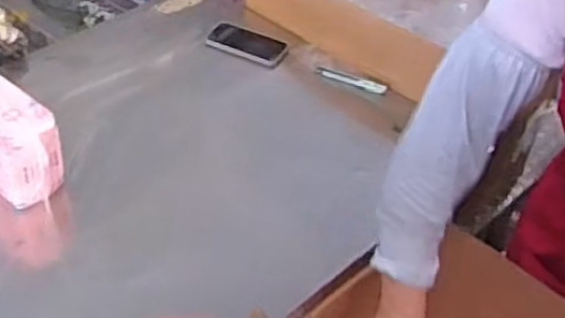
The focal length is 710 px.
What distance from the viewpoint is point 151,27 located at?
141.1 cm

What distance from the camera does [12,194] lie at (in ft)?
3.245

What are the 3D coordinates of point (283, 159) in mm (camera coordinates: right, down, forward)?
(-1, 1, 1238)

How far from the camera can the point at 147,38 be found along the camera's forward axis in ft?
4.517

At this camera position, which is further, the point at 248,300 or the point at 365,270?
the point at 248,300

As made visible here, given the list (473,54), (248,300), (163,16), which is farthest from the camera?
(163,16)

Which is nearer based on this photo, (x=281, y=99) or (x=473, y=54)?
(x=473, y=54)

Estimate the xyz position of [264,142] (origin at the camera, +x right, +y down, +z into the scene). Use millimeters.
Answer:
(-33, -30, 1261)

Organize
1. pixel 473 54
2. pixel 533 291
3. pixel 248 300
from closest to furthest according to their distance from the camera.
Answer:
pixel 473 54 → pixel 533 291 → pixel 248 300

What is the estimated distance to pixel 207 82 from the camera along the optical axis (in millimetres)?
1318

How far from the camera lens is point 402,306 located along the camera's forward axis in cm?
91.3

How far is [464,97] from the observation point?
0.760 meters

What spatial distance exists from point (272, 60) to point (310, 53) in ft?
0.243

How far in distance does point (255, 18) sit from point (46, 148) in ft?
2.010

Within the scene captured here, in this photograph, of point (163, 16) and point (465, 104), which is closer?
point (465, 104)

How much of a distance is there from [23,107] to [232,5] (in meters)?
0.646

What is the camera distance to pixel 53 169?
3.234 ft

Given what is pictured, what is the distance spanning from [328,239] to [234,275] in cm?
16.2

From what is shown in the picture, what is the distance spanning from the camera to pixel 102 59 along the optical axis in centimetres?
136.3

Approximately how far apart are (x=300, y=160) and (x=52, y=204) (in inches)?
16.72

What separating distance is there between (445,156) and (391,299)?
22.4cm

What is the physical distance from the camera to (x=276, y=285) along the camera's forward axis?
3.669ft

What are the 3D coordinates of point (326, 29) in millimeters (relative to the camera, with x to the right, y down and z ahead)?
(80, -246, 1355)
